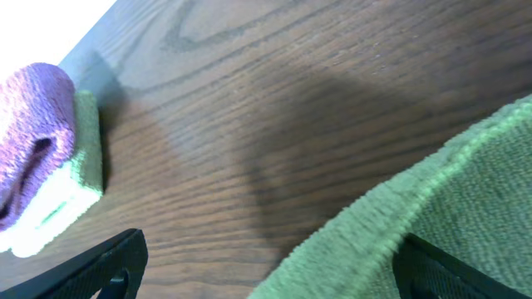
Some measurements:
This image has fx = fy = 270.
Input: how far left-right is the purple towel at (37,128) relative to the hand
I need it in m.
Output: Left by 0.150m.
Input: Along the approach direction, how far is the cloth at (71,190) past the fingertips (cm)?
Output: 9.7cm.
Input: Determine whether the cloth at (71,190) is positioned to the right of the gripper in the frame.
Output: No.
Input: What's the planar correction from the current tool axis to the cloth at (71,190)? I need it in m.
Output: Left by 0.149m, down by 0.044m.
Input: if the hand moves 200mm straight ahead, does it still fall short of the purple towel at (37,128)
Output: No.
